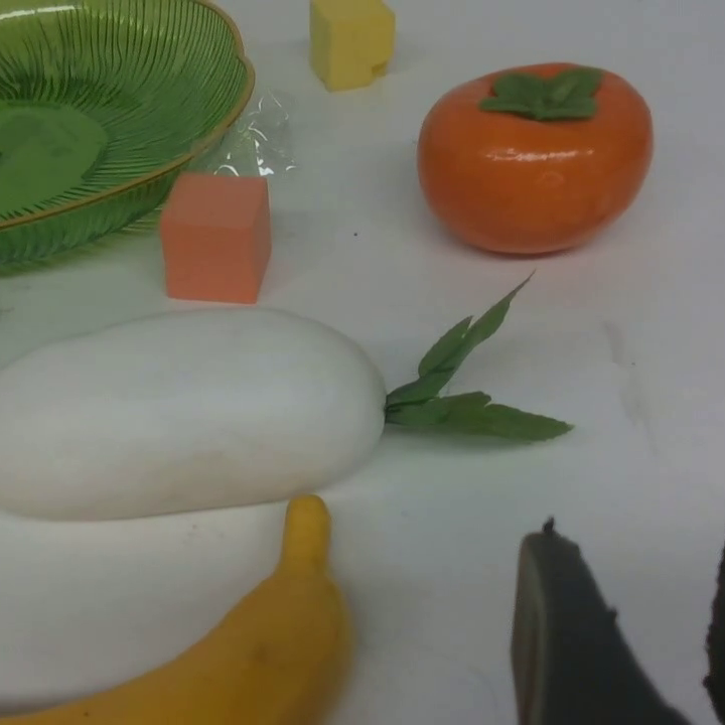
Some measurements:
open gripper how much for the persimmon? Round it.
9 centimetres
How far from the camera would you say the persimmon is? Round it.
33 centimetres
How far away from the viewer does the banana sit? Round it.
22 centimetres
